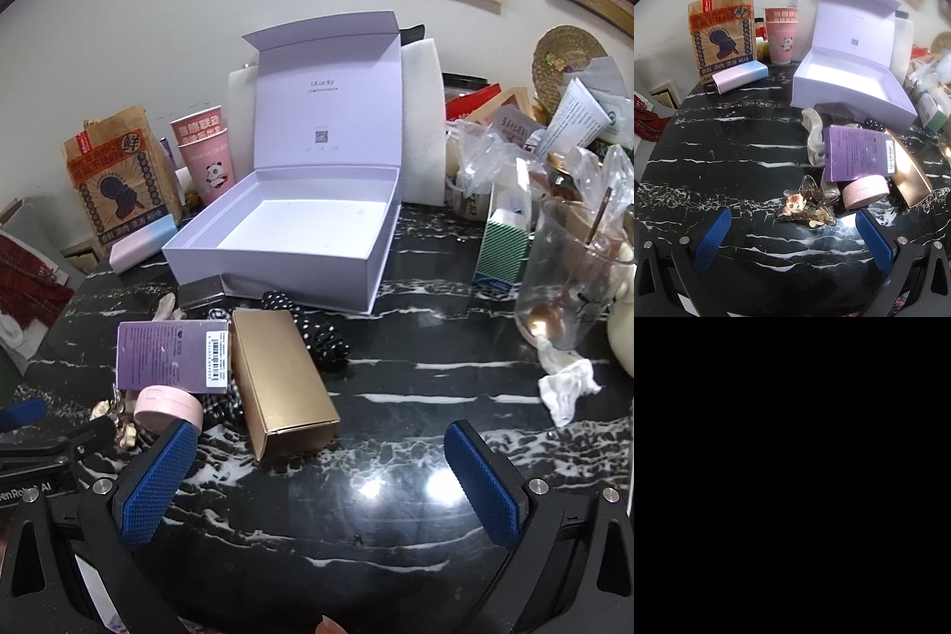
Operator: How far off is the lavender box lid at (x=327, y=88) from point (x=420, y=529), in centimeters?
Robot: 50 cm
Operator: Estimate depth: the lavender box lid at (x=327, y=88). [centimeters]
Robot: 34 cm
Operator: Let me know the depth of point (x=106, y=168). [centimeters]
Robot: 35 cm
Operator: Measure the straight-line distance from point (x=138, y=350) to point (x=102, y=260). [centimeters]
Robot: 39 cm
